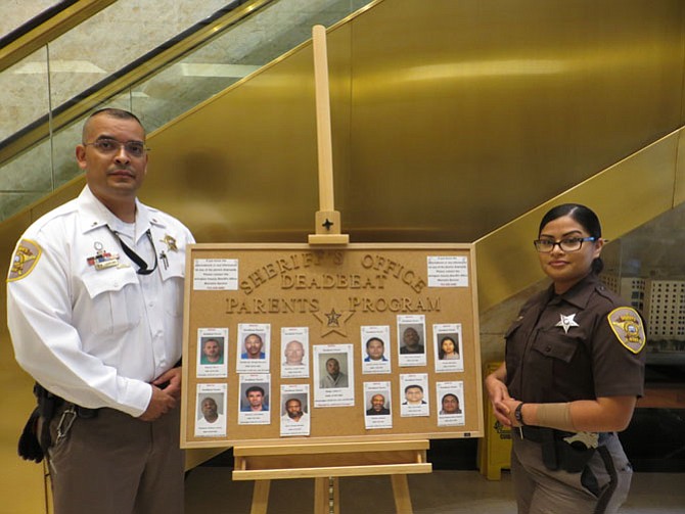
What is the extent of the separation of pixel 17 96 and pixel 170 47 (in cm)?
71

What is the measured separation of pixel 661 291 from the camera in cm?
324

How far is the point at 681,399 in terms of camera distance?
3.05 meters

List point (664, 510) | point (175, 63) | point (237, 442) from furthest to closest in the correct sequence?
point (664, 510)
point (175, 63)
point (237, 442)

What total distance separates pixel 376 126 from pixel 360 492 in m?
2.16

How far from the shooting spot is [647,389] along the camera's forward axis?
3.07 m

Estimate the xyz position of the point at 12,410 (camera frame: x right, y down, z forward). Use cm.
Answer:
(-151, 70, 228)

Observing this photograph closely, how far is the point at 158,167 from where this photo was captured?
244 cm

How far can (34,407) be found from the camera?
2.28m

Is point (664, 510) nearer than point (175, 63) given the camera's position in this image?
No

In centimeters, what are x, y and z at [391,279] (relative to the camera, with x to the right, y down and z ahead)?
(16, 8, 168)

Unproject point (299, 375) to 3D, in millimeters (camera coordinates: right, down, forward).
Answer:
(-139, 380, 1599)

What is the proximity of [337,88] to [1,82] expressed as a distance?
5.06ft

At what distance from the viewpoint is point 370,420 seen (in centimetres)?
161

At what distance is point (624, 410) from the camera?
1.44 meters

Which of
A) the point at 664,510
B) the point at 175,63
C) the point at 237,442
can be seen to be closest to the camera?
the point at 237,442

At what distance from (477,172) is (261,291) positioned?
5.24 feet

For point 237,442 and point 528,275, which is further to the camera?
point 528,275

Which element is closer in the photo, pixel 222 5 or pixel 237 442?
pixel 237 442

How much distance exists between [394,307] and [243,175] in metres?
1.24

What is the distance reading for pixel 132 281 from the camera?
162 centimetres

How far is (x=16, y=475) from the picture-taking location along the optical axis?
2.27 meters

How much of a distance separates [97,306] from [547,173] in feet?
7.55
